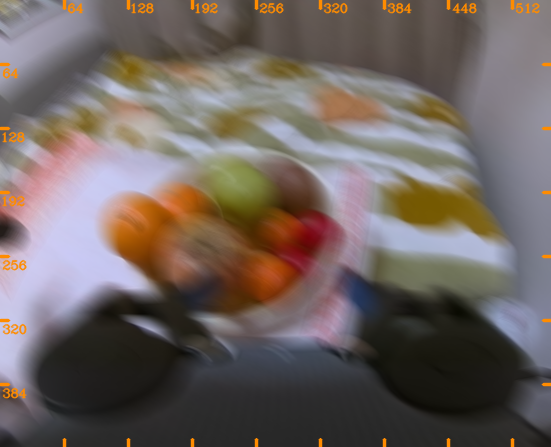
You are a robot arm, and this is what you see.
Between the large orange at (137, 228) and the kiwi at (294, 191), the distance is 14.4 cm.
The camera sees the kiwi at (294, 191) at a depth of 24.3 cm.
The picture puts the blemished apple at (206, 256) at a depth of 17.1 cm.
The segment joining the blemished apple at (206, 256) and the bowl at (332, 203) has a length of 12.7 cm.
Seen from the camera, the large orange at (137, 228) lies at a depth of 17.9 cm.
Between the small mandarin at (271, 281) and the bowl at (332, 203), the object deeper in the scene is the bowl.
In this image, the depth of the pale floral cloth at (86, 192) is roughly 33.2 cm.
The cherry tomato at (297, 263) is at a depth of 20.4 cm.
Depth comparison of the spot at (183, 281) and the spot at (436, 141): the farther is the spot at (436, 141).
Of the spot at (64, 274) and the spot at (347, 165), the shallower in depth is the spot at (64, 274).
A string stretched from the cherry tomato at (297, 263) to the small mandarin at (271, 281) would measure 3.5 cm.
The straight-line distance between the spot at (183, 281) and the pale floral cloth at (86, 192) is 30.9 cm.
